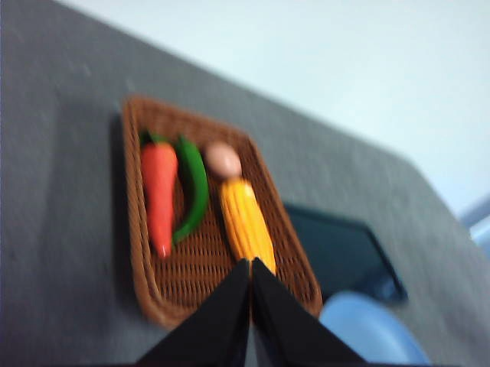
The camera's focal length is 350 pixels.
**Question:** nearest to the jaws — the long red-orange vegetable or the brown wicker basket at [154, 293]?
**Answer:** The brown wicker basket.

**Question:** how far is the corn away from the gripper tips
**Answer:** 27.5 centimeters.

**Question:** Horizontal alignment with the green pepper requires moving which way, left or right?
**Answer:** Left.

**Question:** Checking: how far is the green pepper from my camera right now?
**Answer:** 41.5 centimeters.

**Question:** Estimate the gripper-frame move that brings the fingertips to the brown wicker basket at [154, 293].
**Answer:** 7.3 centimeters to the left, 9.8 centimeters down and 11.1 centimeters forward.

